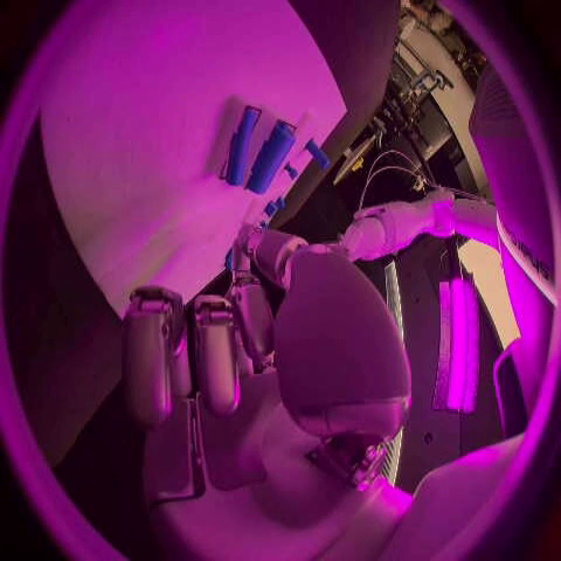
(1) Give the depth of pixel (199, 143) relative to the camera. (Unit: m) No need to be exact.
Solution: 0.09
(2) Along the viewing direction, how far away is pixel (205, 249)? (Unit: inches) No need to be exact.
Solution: 9
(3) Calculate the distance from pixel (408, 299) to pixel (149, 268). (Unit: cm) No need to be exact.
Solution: 251
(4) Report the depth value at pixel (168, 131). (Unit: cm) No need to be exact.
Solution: 6
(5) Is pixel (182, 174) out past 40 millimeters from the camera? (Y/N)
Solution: Y
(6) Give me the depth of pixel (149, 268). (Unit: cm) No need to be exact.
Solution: 13
